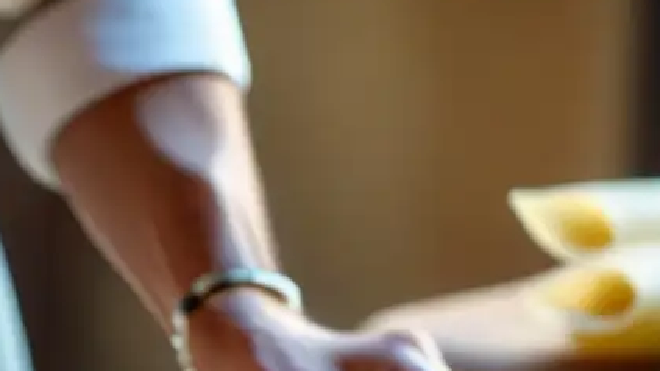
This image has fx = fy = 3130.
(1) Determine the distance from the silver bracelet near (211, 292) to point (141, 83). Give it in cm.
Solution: Approximately 11 cm.
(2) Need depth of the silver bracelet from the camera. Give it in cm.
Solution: Approximately 106 cm.
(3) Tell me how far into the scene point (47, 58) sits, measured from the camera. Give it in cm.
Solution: Approximately 114 cm.
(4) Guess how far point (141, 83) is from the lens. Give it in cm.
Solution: Approximately 113 cm.
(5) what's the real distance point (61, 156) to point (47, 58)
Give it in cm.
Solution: Approximately 4 cm.
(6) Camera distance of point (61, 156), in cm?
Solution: Approximately 116 cm.
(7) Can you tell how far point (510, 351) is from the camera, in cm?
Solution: Approximately 121 cm.
